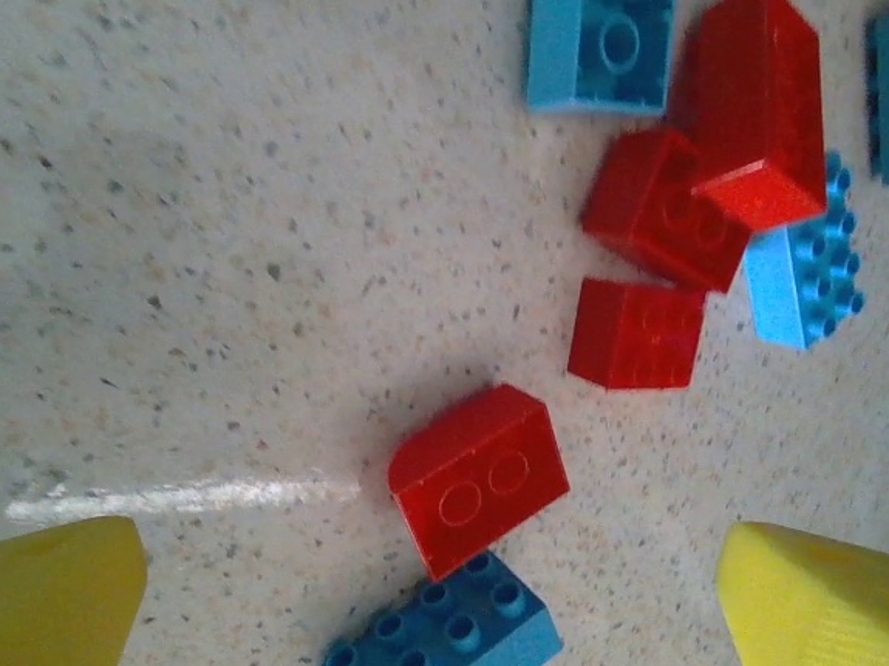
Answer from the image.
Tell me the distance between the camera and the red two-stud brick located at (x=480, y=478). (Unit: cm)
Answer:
16.0cm.
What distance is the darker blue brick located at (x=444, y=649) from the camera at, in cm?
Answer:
16.7cm.
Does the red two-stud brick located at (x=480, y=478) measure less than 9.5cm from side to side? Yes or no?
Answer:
Yes.
